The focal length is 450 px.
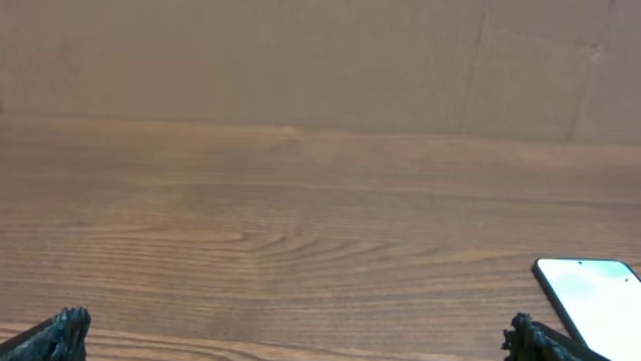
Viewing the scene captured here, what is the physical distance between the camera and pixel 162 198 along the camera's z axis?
453mm

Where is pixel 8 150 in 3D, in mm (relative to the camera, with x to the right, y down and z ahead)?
(-391, -38, 539)

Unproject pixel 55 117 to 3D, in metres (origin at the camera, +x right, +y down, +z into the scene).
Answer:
(-0.388, -0.092, 0.634)

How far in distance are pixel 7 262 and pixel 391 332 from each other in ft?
1.043

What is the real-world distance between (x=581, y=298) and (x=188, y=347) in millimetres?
287

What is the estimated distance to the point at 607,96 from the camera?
590 mm

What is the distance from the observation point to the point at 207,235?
403mm

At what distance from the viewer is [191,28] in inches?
22.35

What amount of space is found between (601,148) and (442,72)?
0.225 meters

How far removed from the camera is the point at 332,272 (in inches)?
14.39

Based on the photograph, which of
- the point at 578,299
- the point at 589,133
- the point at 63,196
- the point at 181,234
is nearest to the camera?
the point at 578,299

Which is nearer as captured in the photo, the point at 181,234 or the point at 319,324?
the point at 319,324

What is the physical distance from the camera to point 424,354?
29.8cm

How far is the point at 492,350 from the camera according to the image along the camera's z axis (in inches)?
11.93

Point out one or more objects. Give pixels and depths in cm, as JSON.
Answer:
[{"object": "plain brown wall", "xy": [275, 30], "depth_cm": 56.4}]

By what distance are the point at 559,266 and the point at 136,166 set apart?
0.441 m

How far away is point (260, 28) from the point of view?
563mm

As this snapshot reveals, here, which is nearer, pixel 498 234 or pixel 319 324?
pixel 319 324
